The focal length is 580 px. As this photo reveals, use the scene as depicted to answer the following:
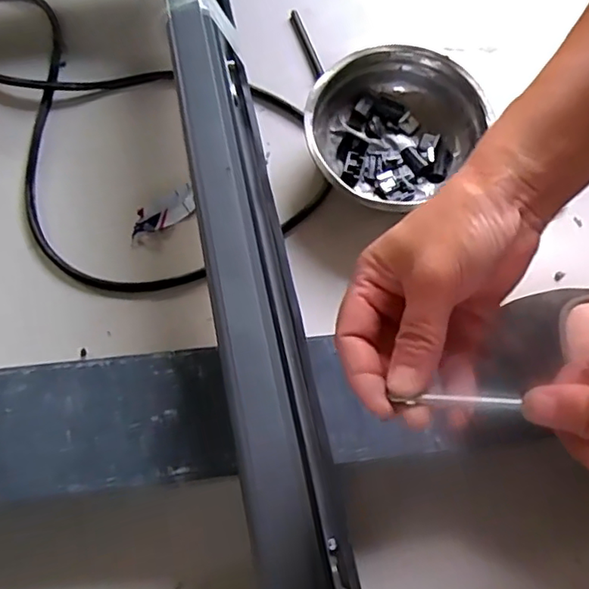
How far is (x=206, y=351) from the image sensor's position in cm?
47.0

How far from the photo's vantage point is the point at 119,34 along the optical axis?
656 mm

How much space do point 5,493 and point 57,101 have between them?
1.328ft

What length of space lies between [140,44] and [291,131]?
0.208 m

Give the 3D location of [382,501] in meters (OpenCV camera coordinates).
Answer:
(0.072, 0.169, 0.480)

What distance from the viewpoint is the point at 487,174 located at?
0.276 m

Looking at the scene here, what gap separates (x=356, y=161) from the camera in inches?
22.97

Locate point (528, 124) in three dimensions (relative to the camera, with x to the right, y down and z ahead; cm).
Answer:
(11.5, -8.4, 27.8)

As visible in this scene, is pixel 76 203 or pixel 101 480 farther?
pixel 76 203

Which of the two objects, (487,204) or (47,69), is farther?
(47,69)

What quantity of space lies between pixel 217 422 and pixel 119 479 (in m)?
0.080

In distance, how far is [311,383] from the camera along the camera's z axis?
454mm

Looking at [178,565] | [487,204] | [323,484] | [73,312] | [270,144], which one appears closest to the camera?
[487,204]

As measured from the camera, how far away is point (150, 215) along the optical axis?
0.574 m

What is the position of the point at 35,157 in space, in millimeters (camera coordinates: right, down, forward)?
(-266, -141, 587)

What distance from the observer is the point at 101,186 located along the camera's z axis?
22.67 inches

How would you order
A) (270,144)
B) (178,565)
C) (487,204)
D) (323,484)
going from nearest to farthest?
(487,204)
(323,484)
(178,565)
(270,144)

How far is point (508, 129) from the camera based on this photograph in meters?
0.283

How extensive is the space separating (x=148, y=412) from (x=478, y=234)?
29.4cm

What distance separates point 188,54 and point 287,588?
43.1 cm

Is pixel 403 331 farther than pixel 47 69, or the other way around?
pixel 47 69

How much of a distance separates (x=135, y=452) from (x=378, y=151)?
1.218 feet

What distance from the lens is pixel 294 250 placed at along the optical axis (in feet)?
1.859
